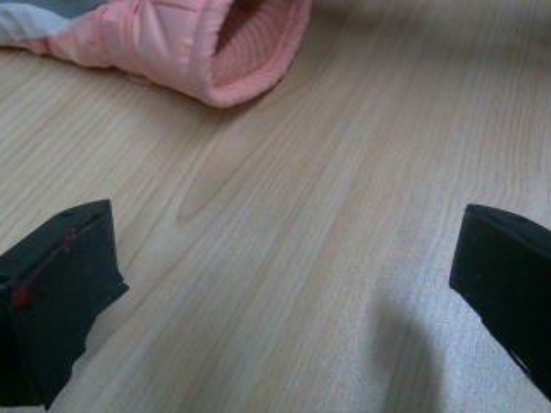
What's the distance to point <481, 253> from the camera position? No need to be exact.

around 9 cm

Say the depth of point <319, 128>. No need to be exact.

around 15 cm

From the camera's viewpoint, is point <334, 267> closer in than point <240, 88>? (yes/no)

yes

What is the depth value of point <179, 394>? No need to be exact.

around 10 cm

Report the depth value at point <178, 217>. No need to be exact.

around 13 cm

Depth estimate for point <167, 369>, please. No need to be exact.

around 10 cm

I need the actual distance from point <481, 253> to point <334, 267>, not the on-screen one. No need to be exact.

around 4 cm

